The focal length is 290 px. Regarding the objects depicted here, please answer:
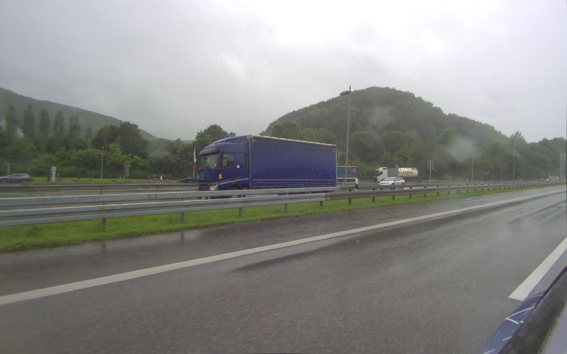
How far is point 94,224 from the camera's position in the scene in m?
7.15

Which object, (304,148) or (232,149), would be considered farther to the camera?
(304,148)

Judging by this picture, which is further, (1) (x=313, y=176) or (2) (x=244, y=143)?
(1) (x=313, y=176)

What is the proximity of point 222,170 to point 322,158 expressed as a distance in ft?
27.0

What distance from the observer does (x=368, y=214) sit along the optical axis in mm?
10731

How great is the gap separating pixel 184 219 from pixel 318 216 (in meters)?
4.85

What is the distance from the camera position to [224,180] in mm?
16431

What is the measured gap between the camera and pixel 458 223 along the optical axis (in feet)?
29.5

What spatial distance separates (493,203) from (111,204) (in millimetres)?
17396

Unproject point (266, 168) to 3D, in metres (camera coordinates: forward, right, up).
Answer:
(18.30, -0.85, 0.35)

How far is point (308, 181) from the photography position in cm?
2067

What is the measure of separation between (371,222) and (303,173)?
11.5m

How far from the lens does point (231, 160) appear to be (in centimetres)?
1682

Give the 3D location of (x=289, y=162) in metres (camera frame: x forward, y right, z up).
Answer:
(19.50, 0.63, 0.68)

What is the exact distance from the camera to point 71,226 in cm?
821

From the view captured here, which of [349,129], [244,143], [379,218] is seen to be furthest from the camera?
[349,129]

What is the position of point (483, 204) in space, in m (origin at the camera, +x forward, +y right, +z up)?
(15.20, 10.58, -1.53)

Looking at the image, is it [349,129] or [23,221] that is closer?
[23,221]

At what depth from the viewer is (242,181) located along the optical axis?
17.2 meters

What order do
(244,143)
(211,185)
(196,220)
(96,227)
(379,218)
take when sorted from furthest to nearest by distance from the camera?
(244,143), (211,185), (379,218), (196,220), (96,227)

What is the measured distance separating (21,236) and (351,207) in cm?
1067

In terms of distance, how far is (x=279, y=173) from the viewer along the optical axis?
18931 mm

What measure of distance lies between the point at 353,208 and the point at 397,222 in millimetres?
3440
